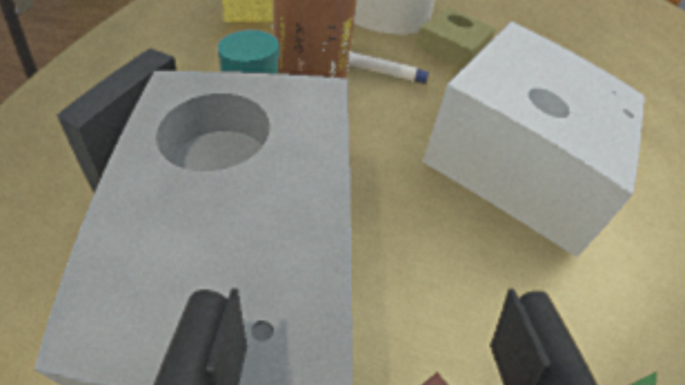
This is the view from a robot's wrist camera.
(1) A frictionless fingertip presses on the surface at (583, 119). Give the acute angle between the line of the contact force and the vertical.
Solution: 0°
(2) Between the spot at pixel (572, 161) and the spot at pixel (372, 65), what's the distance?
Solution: 18 cm
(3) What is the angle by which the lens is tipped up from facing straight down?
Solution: 40°
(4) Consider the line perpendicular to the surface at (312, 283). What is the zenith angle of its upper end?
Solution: 0°
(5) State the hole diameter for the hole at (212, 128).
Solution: 5 cm
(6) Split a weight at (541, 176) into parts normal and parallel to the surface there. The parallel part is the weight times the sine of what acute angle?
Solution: 90°
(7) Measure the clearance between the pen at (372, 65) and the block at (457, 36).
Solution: 4 cm
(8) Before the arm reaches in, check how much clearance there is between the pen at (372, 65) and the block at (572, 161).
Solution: 4 cm
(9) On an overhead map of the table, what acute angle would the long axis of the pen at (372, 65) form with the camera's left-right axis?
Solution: 15°
